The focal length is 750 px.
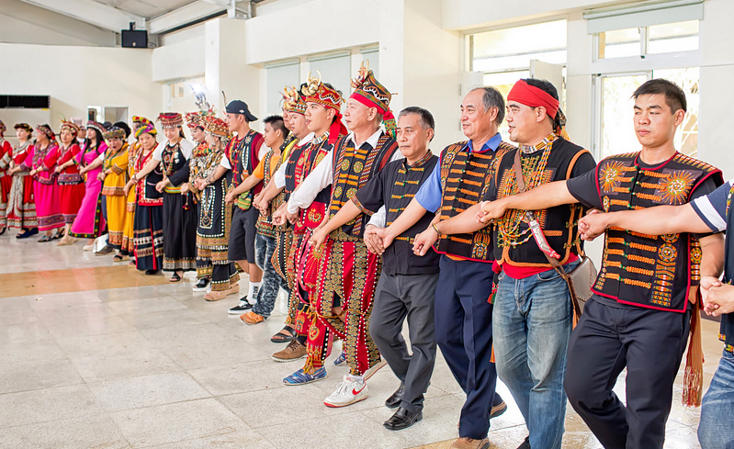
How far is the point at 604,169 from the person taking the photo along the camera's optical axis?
2.76 meters

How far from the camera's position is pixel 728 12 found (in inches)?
238

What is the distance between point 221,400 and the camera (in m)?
4.31

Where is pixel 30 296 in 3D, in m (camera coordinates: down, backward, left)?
(0.69, -7.34, 3.24)

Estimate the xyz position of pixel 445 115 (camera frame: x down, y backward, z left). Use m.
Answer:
(-1.27, -8.67, -0.91)

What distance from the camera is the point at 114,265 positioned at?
9178 mm

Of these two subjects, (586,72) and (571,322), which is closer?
(571,322)

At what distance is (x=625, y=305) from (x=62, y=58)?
17.0 meters

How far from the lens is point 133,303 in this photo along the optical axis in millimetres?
7002

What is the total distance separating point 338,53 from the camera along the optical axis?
35.3 feet

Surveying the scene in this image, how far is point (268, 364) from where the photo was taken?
507 centimetres

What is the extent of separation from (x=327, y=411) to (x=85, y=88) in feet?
50.4

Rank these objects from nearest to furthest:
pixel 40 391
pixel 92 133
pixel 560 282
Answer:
pixel 560 282, pixel 40 391, pixel 92 133

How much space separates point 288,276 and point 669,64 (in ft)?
12.9

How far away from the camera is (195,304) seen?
22.9 feet

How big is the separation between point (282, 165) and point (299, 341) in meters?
1.27

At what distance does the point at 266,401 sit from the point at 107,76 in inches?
597

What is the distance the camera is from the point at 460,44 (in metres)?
8.79

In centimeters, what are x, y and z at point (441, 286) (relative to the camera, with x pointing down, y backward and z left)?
(30, -355, -35)

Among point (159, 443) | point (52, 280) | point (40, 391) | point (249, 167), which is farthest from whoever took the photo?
point (52, 280)

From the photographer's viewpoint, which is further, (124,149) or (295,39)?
(295,39)

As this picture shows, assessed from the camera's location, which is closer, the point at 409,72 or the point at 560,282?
the point at 560,282

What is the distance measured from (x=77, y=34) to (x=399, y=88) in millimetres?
13003
